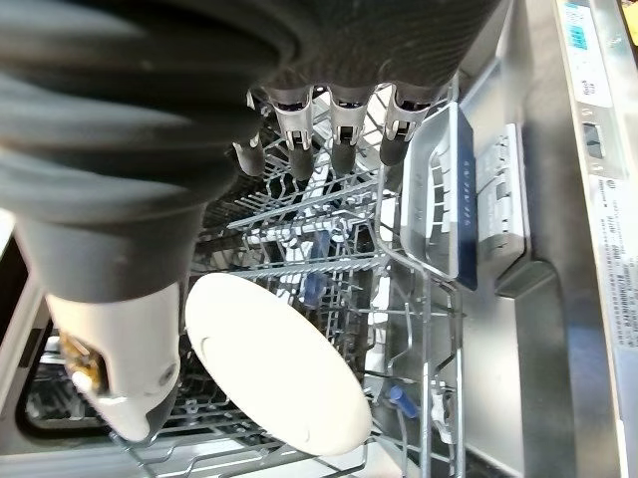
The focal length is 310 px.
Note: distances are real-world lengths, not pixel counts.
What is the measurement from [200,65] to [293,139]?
0.113 metres

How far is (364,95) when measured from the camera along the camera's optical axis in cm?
10.1

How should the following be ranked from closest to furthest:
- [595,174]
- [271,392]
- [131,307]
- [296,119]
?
[131,307] → [296,119] → [595,174] → [271,392]

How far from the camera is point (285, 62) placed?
0.065m

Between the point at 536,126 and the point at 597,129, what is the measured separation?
51mm

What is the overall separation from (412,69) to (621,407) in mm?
186

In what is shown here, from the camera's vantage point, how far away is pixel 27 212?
0.054 m

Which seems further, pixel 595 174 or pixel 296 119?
pixel 595 174

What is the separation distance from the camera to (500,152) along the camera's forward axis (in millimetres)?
279

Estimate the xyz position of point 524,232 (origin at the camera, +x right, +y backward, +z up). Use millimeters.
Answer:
(169, -242, 17)

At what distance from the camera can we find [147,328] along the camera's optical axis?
0.069 metres

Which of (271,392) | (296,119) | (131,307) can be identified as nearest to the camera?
(131,307)

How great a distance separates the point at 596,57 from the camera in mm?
212

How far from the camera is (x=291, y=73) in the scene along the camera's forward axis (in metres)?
0.078

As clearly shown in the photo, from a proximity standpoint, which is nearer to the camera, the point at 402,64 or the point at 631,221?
the point at 402,64

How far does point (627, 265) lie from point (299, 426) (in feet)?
0.790

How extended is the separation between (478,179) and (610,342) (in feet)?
0.631

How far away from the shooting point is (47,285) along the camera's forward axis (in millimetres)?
61

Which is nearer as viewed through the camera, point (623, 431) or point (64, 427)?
point (623, 431)

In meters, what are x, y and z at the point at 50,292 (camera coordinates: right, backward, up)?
(-0.049, -0.061, -0.007)

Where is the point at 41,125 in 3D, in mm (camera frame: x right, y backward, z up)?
(-40, -48, 20)

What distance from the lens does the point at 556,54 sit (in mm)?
225

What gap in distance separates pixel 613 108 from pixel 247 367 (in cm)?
32.9
